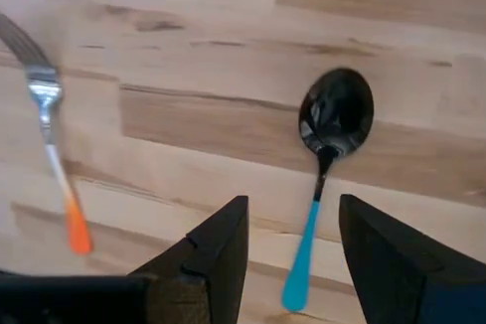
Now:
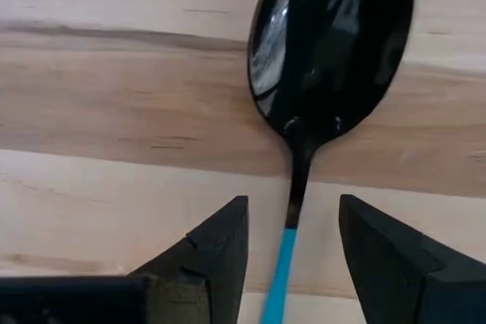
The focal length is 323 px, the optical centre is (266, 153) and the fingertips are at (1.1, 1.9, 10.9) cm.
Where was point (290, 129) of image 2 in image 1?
[318, 150]
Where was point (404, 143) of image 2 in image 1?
[382, 162]
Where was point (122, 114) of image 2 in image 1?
[238, 137]
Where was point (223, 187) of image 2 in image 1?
[283, 175]
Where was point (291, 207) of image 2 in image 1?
[317, 189]
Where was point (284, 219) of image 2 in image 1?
[313, 195]
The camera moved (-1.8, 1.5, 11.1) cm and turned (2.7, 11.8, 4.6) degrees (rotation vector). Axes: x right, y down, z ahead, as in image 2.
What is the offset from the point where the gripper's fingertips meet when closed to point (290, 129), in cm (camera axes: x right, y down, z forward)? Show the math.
Match in image 1: (318, 150)
Lens distortion: small
Corrected for the turn = (318, 150) rotated by (-2.7, -11.8, -4.6) degrees = (251, 164)
Disparity in x = 251 − 290 = -39 px
Pixels from centre = 251 − 266 = -15 px
Depth = (focal length × move right − pixels from centre × move ahead) / disparity = (323 × (-1.8) − (-15) × 11.1) / (-39) = (-581.4 − (-166.5)) / (-39) = -414.9 / (-39) = 10.6 cm
Right of the camera = (x − centre x) × depth / focal length = (290 − 266) × 10.6 / 323 = 0.8 cm
Down from the camera = (y − centre y) × depth / focal length = (129 − 153) × 10.6 / 323 = -0.8 cm
From the fingertips = (right, down, depth) − fingertips = (0.8, -0.8, 10.6) − (1.1, 1.9, 10.9) = (-0.3, -2.7, -0.3) cm
Is that point where the fingertips would close? no
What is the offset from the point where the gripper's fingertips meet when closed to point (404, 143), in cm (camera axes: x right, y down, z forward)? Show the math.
Match in image 1: (382, 162)
Lens distortion: small
Corrected for the turn = (382, 162) rotated by (-2.7, -11.8, -4.6) degrees = (312, 170)
Disparity in x = 312 − 404 = -92 px
Pixels from centre = 312 − 266 = 46 px
Depth = (focal length × move right − pixels from centre × move ahead) / disparity = (323 × (-1.8) − 46 × 11.1) / (-92) = (-581.4 − 510.6) / (-92) = -1092 / (-92) = 11.9 cm
Right of the camera = (x − centre x) × depth / focal length = (404 − 266) × 11.9 / 323 = 5.1 cm
Down from the camera = (y − centre y) × depth / focal length = (143 − 153) × 11.9 / 323 = -0.4 cm
From the fingertips = (right, down, depth) − fingertips = (5.1, -0.4, 11.9) − (1.1, 1.9, 10.9) = (4.0, -2.3, 1.0) cm
Is that point where the fingertips would close? no
